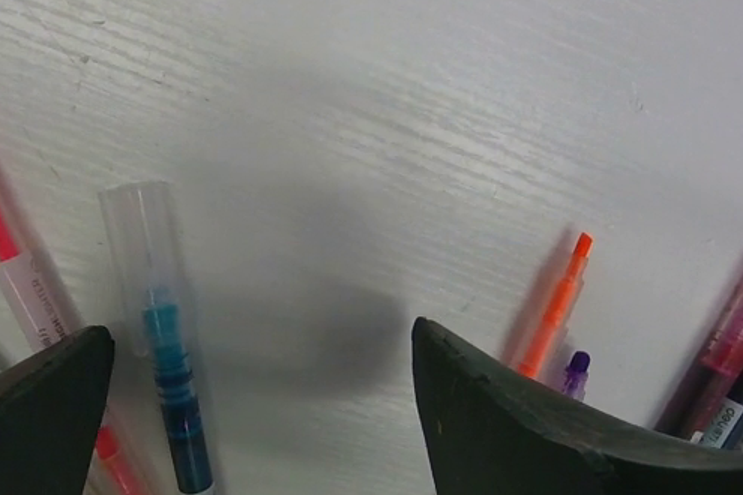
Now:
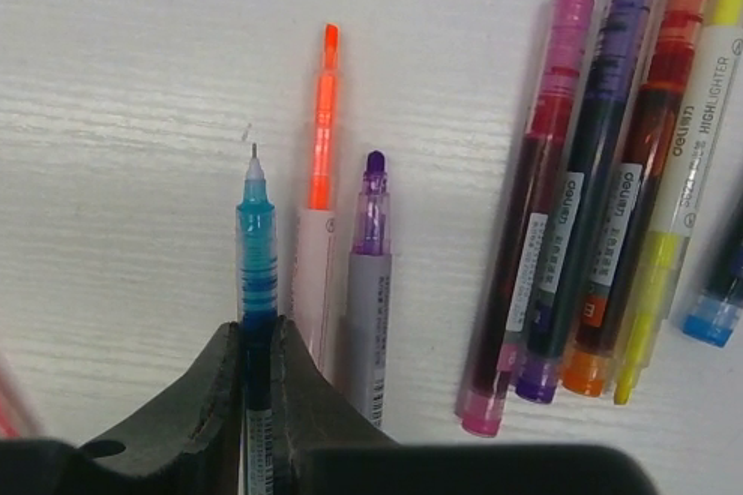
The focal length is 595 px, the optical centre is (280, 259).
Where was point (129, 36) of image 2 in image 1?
[387, 190]
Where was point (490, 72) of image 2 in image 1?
[689, 299]
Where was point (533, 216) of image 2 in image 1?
[693, 432]
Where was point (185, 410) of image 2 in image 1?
on the gripper
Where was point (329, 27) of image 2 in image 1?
[583, 238]
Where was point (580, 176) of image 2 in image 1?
[741, 407]
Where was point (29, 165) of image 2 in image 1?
[244, 292]
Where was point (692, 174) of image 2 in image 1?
out of view
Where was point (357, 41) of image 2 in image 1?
[593, 248]
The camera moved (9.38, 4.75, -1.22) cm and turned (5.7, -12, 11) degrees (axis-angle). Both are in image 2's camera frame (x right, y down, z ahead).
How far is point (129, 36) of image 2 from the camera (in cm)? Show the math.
Same point in image 1: (387, 190)
Lens distortion: small
With the camera's turn undone = (387, 190) rotated by (-5.7, 12, -11) degrees = (510, 215)
Disparity in x = 510 - 129 = 381 px
Pixels from centre = 510 - 280 = 230 px
Depth = (focal length × move right - pixels from centre × move ahead) / disparity = (595 × 9.38 - 230 × (-1.22)) / 381 = (5581.1 - (-280.6)) / 381 = 5861.7 / 381 = 15.4 cm
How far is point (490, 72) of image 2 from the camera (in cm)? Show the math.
Same point in image 1: (689, 299)
Lens distortion: small
With the camera's turn undone = (689, 299) rotated by (-5.7, 12, -11) degrees = (916, 264)
Disparity in x = 916 - 490 = 426 px
Pixels from centre = 916 - 280 = 636 px
Depth = (focal length × move right - pixels from centre × move ahead) / disparity = (595 × 9.38 - 636 × (-1.22)) / 426 = (5581.1 - (-775.92)) / 426 = 6357.02 / 426 = 14.9 cm
